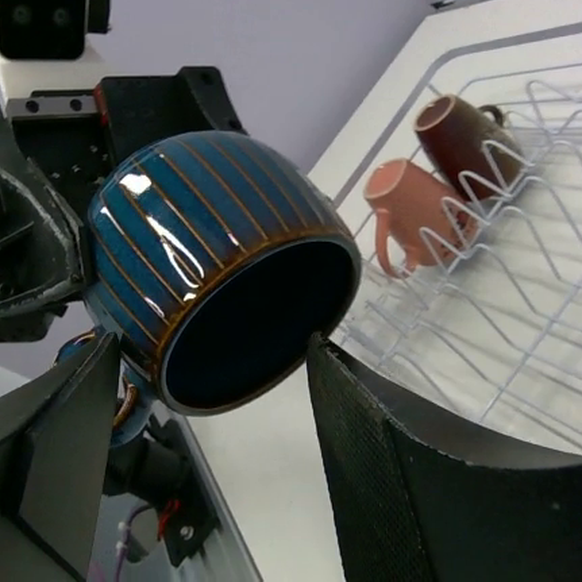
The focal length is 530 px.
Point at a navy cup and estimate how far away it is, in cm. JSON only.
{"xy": [227, 261], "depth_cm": 14.1}
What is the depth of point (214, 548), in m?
0.521
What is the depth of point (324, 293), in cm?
18.7
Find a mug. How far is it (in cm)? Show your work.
Location: (408, 197)
Endpoints: (403, 160), (434, 263)
Span in the image = sqrt((434 - 403)^2 + (263 - 160)^2) = 108 px
Real span: about 9.5 cm
Distance = focal length * real span / span in the image = 530 * 9.5 / 108 = 46.6 cm
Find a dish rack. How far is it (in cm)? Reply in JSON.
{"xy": [516, 335], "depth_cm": 40.4}
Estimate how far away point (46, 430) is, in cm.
8.3
